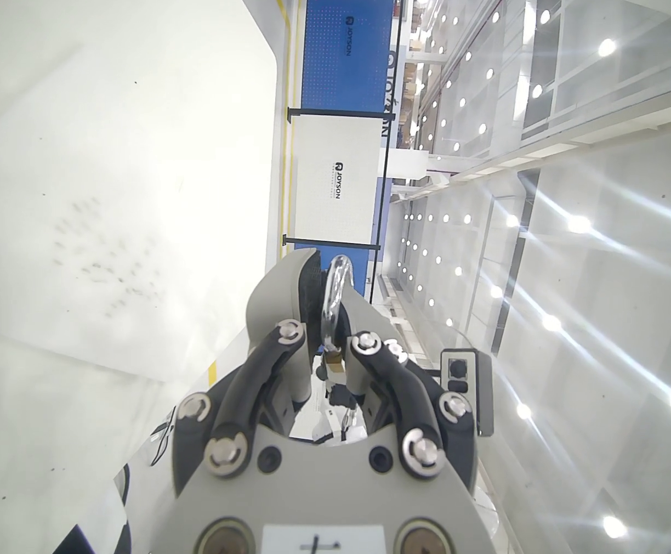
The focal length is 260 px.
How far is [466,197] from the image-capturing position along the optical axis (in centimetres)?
953.5

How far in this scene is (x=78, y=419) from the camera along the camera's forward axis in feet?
0.70

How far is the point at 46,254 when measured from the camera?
6.74 inches

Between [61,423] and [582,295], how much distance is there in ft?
28.89

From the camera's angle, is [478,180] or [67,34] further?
[478,180]

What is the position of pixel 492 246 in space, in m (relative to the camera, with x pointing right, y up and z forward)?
(5.085, 1.005, 8.472)

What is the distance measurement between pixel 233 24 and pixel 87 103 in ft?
0.99

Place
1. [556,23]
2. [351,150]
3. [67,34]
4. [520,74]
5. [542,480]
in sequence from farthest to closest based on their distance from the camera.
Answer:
[520,74] > [542,480] > [556,23] > [351,150] > [67,34]

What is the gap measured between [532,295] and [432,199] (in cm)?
541.6

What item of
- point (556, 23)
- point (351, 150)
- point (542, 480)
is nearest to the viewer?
point (351, 150)

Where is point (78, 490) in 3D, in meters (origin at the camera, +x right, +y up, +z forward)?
(-0.243, -0.202, 0.216)

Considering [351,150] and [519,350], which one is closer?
[351,150]

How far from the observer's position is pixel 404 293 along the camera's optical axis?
11.32 m

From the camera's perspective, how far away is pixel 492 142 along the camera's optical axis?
8.22 m

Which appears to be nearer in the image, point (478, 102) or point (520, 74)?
point (520, 74)

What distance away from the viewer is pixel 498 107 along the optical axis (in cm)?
791.8

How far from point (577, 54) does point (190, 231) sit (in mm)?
8758

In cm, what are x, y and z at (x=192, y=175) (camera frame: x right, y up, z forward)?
(-18.5, 13.1, 33.2)

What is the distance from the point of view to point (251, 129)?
19.26 inches

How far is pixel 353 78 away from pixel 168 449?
347.4 cm

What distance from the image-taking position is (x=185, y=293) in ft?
1.15

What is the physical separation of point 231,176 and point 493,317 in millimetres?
9340

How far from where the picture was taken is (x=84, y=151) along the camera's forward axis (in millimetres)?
188
